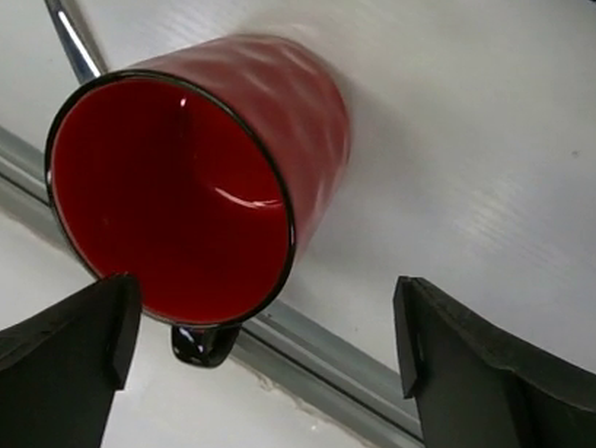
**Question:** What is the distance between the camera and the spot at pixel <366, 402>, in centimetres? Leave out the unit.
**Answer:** 30.5

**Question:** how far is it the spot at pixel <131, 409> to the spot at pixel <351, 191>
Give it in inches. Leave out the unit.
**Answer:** 8.5

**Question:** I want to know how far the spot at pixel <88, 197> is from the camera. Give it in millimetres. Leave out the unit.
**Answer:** 201

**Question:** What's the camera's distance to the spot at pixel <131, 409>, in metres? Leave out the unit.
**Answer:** 0.362

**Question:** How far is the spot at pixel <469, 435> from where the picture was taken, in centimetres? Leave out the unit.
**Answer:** 9.5

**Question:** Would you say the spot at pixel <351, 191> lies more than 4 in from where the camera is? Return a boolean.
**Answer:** true

